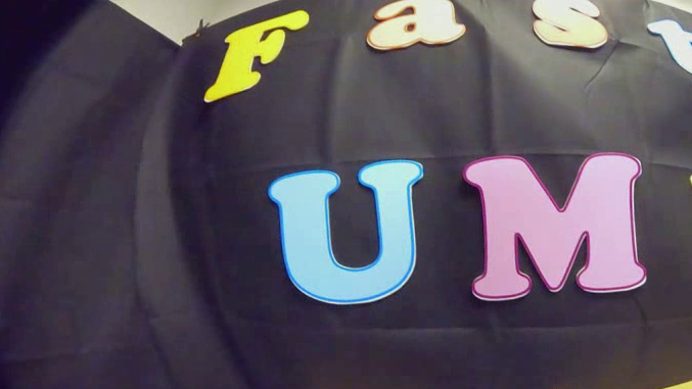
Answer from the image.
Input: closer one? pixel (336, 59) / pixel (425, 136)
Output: pixel (425, 136)
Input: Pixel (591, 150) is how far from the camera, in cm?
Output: 47.5 centimetres
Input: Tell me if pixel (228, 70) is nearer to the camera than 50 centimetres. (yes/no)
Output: no
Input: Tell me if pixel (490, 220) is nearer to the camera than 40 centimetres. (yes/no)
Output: no
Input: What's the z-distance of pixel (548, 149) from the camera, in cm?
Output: 50.8 centimetres
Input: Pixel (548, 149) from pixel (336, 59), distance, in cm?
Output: 50.8 centimetres
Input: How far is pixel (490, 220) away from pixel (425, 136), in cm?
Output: 21.7 centimetres
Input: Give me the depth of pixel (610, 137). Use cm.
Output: 46.2 centimetres
